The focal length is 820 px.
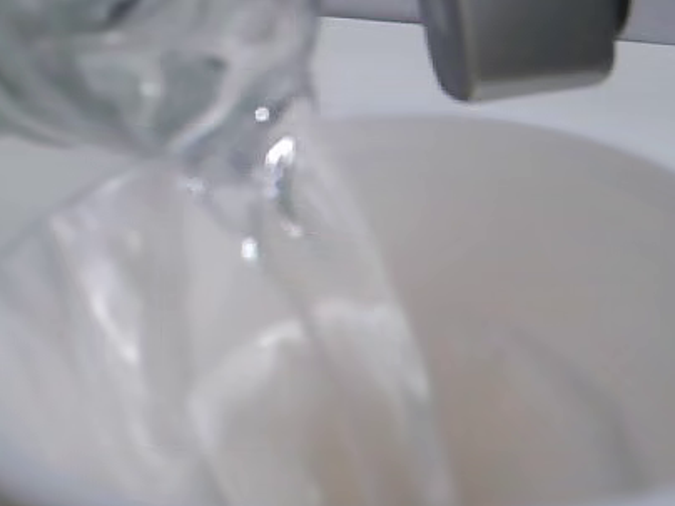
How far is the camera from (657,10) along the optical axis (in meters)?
0.561

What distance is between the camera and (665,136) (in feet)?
1.446

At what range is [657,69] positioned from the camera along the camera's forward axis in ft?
1.737

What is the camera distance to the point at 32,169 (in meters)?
0.419

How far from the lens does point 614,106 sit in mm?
480
